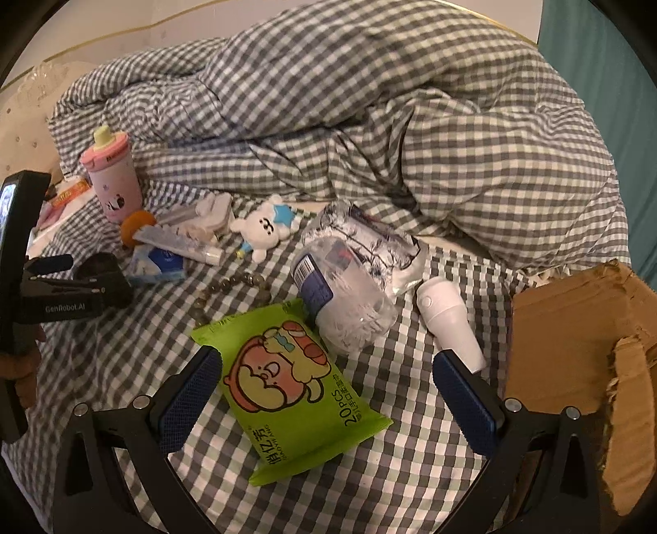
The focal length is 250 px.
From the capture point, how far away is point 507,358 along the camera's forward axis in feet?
0.653

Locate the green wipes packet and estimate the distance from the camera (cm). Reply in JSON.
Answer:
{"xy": [288, 386], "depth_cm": 15.7}

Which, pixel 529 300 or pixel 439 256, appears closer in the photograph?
pixel 529 300

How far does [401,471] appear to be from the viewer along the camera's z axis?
5.63 inches

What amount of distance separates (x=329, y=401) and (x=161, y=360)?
0.503ft

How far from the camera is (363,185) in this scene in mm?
328

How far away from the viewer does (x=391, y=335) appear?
0.224 m

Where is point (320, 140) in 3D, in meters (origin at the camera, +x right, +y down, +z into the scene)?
(-0.011, -0.183, 0.310)

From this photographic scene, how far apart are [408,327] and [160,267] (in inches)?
10.50

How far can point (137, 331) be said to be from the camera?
0.194 m

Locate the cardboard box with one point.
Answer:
(575, 341)

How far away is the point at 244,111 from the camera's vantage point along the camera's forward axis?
0.838 feet

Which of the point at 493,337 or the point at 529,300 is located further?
the point at 493,337

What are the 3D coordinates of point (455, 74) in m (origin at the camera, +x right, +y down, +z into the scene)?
(0.139, -0.221, 0.186)

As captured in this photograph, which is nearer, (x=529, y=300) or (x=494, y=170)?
(x=529, y=300)

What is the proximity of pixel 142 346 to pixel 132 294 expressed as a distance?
0.071m

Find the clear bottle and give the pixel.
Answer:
[345,300]

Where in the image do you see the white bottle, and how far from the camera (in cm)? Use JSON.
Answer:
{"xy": [448, 321], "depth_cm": 20.7}

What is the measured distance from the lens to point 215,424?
6.12 inches

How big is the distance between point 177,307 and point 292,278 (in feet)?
0.407

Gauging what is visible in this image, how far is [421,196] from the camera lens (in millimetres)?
274
